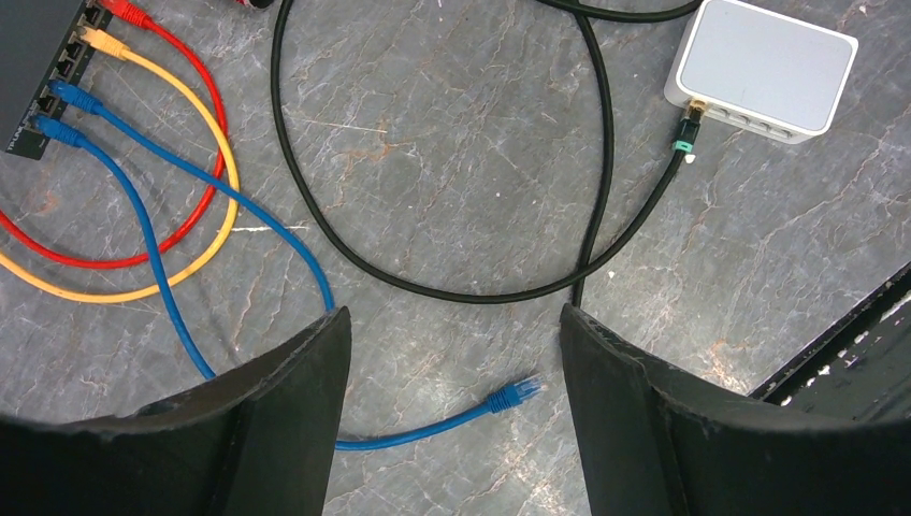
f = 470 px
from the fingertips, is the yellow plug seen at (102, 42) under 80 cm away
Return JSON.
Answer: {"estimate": true}
